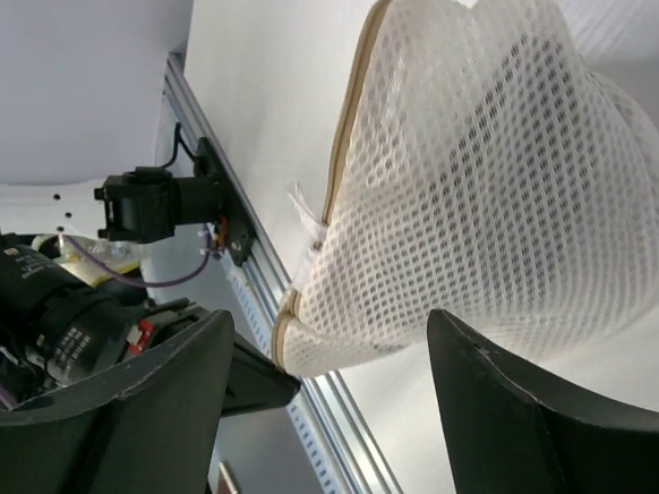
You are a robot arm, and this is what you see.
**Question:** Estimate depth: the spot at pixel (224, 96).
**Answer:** 57.2 centimeters

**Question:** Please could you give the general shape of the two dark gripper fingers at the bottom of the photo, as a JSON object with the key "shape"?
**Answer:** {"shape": "tapered wedge"}

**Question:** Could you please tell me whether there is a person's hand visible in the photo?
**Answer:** No, there isn't.

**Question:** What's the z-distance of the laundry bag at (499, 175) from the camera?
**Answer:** 16.1 centimeters

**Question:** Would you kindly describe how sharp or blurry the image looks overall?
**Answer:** The image is somewhat soft and low in resolution, though the main objects are still easy to make out.

